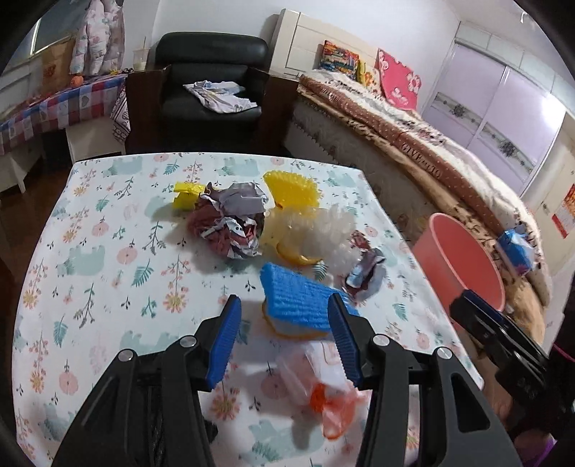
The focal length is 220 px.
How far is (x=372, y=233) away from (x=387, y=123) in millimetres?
676

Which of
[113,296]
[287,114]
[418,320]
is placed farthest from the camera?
[287,114]

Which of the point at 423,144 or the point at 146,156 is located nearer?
the point at 146,156

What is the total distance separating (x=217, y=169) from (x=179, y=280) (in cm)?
18.4

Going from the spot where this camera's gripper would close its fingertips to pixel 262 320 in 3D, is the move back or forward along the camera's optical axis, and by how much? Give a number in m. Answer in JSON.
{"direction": "forward", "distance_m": 0.049}

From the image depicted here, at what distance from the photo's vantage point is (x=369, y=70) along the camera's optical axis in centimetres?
144.2

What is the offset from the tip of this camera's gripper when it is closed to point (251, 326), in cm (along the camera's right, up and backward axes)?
(-2.8, -3.3, -4.4)

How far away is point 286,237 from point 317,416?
0.526 feet

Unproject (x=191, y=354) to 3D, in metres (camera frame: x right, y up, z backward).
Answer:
(-0.035, -0.041, -0.069)

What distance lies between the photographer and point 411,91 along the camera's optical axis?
1764 millimetres

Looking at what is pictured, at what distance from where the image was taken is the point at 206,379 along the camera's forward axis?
6.2 cm

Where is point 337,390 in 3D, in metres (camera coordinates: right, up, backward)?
(0.033, -0.094, -0.117)

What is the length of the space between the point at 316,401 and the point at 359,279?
0.132 meters

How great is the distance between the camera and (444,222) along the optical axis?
1.182 ft

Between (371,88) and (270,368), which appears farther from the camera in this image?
(371,88)

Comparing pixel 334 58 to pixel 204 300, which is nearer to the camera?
pixel 204 300

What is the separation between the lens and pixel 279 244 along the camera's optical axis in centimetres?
21.6

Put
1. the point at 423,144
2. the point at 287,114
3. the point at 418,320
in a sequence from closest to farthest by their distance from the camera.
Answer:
the point at 418,320 → the point at 423,144 → the point at 287,114

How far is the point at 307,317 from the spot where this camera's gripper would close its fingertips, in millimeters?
21

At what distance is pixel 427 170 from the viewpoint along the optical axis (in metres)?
0.594

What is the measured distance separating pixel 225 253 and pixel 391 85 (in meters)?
2.418

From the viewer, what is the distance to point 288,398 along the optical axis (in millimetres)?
139

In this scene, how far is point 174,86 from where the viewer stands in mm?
979

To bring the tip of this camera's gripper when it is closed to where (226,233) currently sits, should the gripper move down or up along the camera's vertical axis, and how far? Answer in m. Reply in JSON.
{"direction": "up", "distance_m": 0.044}

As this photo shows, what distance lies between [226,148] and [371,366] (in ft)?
4.080

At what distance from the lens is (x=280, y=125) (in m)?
1.156

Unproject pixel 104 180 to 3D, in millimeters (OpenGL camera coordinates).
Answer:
(-256, 90, -223)
